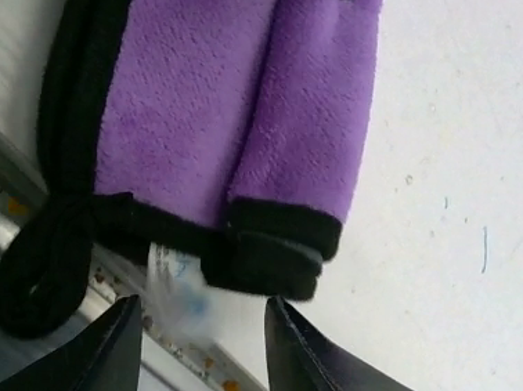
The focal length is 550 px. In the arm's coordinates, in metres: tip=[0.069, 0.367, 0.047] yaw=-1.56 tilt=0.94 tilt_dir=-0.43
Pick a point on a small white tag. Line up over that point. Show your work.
Small white tag: at (179, 300)
Spot straight below the gripper: (169, 301)
Offset right in the picture ~ 0.003 m
Offset up in the picture ~ 0.000 m
Picture right, in the arm's axes = (cos(yaw), sin(yaw)) = (cos(-1.56), sin(-1.56)) = (0.011, -1.000)
Picture up, in the arm's axes = (-sin(yaw), cos(yaw)) = (1.000, 0.011)
Move = offset right * picture right + offset up * picture up = 0.003 * (0.011, -1.000) + 0.000 * (1.000, 0.011) = (0.000, -0.003) m
Goal = tip + move = (0.069, 0.367) + (0.000, -0.003) = (0.069, 0.364) m
Distance to move = sqrt(0.000**2 + (-0.003)**2) = 0.003 m
Lined up before moving (within 0.02 m)? 0.003 < 0.02, so yes
